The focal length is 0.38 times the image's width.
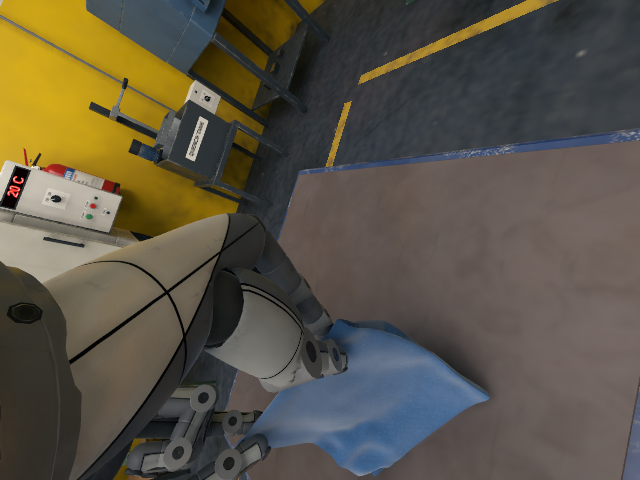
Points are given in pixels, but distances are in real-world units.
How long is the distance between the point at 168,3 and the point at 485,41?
5.578 ft

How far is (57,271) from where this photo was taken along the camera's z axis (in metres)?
1.267

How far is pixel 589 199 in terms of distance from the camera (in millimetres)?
194

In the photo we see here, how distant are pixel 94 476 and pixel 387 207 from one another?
12.74 inches

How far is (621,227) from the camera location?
0.179 m

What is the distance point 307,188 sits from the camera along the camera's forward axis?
46.0cm

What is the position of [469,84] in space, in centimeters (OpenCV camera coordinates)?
(67.8, -70.5, 117.8)

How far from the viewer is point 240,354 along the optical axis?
0.281 feet

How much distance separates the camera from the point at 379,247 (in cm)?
31.7

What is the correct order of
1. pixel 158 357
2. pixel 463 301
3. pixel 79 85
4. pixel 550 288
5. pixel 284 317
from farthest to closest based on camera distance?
pixel 79 85 > pixel 463 301 > pixel 550 288 > pixel 284 317 > pixel 158 357

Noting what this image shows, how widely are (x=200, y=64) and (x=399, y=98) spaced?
1.867m

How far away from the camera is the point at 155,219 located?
2.217 m

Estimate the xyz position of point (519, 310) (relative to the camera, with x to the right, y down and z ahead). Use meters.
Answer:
(0.158, 0.056, 0.206)

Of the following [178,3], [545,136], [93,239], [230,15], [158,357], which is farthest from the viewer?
[230,15]

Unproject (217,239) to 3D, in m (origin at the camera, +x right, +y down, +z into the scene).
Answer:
(-0.037, 0.000, 0.093)

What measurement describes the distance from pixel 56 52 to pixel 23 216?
4.253 ft

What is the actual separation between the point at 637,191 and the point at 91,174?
2511mm

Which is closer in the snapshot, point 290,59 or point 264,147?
point 290,59

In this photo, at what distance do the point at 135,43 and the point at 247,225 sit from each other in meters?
2.760

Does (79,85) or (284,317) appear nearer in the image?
(284,317)

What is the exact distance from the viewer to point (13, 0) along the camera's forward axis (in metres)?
1.589

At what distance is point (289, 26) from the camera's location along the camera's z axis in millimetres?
2785

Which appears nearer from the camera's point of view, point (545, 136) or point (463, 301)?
point (463, 301)
